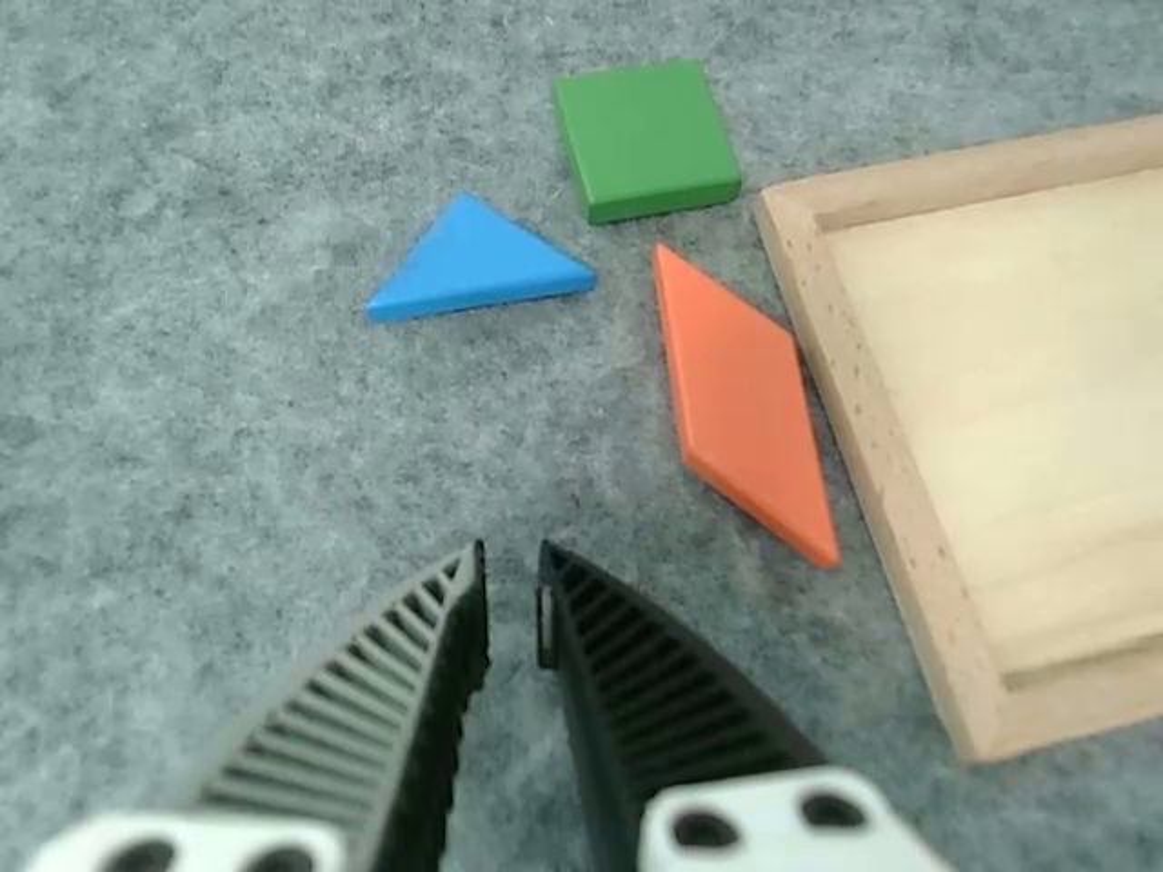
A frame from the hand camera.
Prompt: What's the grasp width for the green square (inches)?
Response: about 1.3 in

